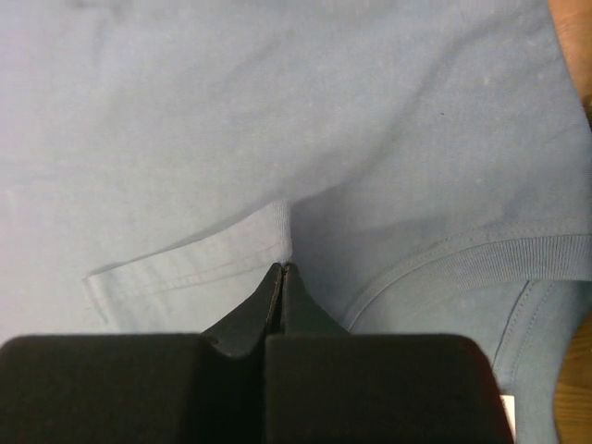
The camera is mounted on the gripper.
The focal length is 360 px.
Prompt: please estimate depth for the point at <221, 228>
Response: Its depth is about 20.9 cm.

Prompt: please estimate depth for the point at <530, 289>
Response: Its depth is about 16.5 cm.

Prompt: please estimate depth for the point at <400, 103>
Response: Its depth is about 16.5 cm.

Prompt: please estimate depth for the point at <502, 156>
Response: Its depth is about 15.7 cm.

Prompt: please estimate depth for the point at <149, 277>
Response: Its depth is about 23.3 cm.

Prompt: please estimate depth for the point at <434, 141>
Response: Its depth is about 16.4 cm.

